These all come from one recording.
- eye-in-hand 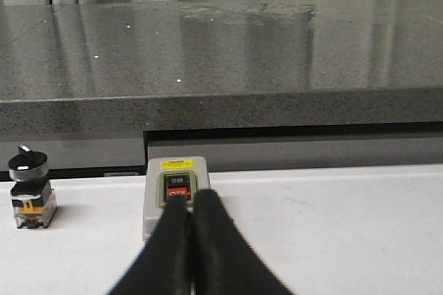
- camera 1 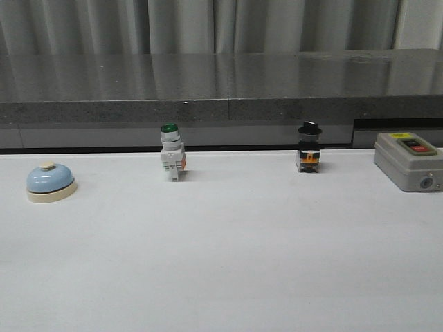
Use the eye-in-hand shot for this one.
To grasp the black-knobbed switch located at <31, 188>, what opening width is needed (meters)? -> 0.036m or so.
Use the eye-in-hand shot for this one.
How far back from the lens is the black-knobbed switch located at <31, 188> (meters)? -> It's roughly 0.442m from the lens.
